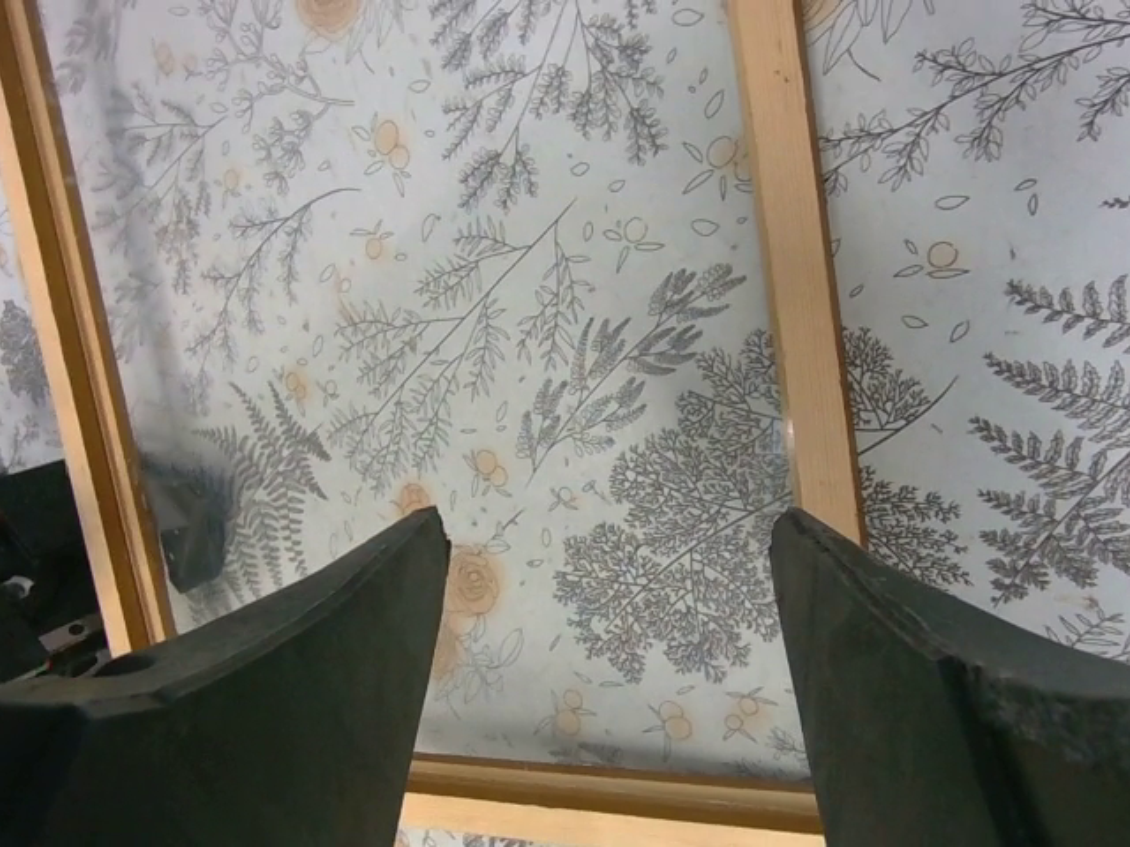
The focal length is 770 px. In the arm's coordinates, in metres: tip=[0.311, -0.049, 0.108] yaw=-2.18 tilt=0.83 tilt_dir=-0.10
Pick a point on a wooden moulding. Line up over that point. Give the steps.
Wooden moulding: pixel (18, 96)
Spot straight below the gripper: (769, 438)
Offset right in the picture ~ -0.326 m
Offset up in the picture ~ 0.133 m
Picture right, in the arm's axes = (cos(yaw), sin(yaw)) = (cos(-2.18), sin(-2.18)) = (-0.572, -0.820)
Picture up, in the arm's axes = (-sin(yaw), cos(yaw)) = (0.820, -0.572)
Move = offset right * picture right + offset up * picture up = -0.326 * (-0.572, -0.820) + 0.133 * (0.820, -0.572) = (0.296, 0.191) m
Goal = tip + move = (0.311, -0.049) + (0.296, 0.191) = (0.607, 0.142) m
Length of the move = sqrt(0.296**2 + 0.191**2) = 0.352 m
Already lined up (within 0.02 m)? 0.352 >= 0.02, so no
